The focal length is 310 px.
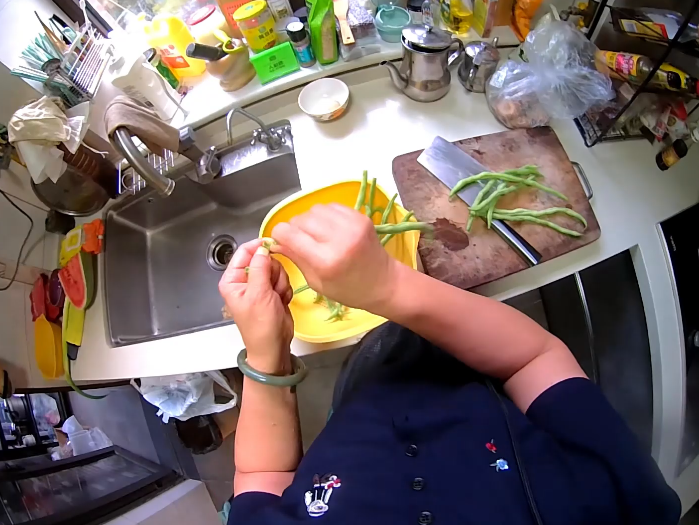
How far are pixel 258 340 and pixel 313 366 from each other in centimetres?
122.5

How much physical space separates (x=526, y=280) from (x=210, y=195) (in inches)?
35.08

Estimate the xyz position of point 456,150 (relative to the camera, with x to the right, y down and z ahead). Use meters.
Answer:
(0.210, -0.219, 0.552)

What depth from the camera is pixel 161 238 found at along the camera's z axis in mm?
885

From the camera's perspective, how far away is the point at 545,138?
0.540m

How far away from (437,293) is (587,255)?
49.3 centimetres

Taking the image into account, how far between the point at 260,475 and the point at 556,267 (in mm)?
631

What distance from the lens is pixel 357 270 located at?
0.818 feet

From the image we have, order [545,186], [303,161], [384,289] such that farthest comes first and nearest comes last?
1. [303,161]
2. [545,186]
3. [384,289]

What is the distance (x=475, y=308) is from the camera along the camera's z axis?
0.278 metres

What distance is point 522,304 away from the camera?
162.7 centimetres

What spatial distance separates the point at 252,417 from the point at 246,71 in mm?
694

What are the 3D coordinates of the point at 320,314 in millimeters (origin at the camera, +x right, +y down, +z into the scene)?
(-51, 93, 546)

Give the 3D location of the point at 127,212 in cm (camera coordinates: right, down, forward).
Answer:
(-89.0, -18.8, 97.9)

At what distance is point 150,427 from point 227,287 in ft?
6.044

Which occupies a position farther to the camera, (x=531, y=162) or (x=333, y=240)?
(x=531, y=162)

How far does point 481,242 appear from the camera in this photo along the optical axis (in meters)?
0.517

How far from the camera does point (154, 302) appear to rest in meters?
0.873

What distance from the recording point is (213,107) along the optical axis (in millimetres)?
619

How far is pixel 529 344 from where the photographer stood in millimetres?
270

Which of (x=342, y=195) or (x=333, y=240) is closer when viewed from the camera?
(x=333, y=240)

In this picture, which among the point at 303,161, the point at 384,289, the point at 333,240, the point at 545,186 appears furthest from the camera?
the point at 303,161

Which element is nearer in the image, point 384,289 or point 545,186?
point 384,289
